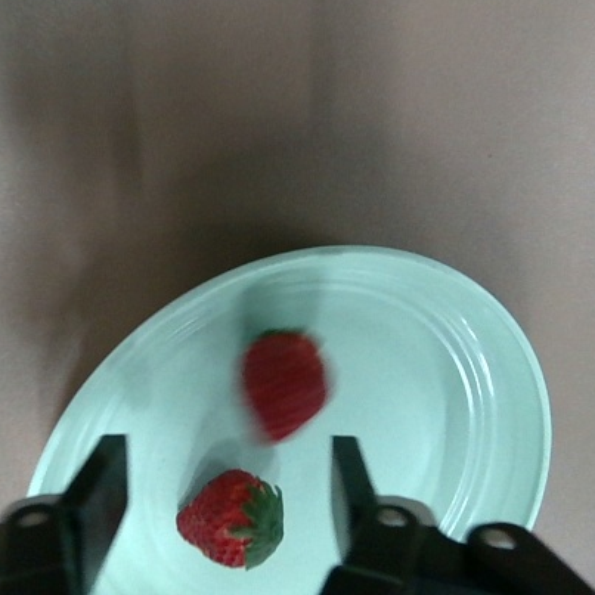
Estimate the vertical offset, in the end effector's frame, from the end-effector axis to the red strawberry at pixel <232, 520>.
The gripper should go 1.2 in down.

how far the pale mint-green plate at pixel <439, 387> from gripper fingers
The gap is 4.0 in.

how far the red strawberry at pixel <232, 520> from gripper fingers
The gap is 1.5 in.

